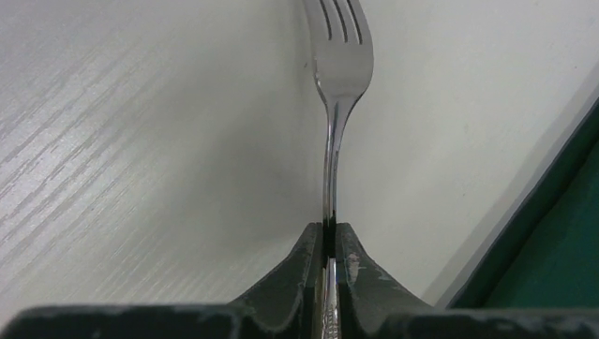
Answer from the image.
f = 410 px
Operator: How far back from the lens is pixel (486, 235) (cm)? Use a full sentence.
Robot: From where the picture was taken, pixel (486, 235) is about 18.2 centimetres away.
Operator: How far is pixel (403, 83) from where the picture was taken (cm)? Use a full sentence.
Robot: The z-distance from the camera to pixel (403, 83) is 16.1 centimetres.
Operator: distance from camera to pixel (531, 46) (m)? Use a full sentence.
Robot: Looking through the camera, pixel (531, 46) is about 0.179 metres away.
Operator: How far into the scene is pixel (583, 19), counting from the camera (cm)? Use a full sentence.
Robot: From the lens, pixel (583, 19) is about 18.7 centimetres away.
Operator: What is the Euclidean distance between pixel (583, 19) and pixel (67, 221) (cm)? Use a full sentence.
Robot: Going straight from pixel (583, 19) to pixel (67, 221) covers 23.6 centimetres.
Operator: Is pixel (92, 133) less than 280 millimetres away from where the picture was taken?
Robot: Yep
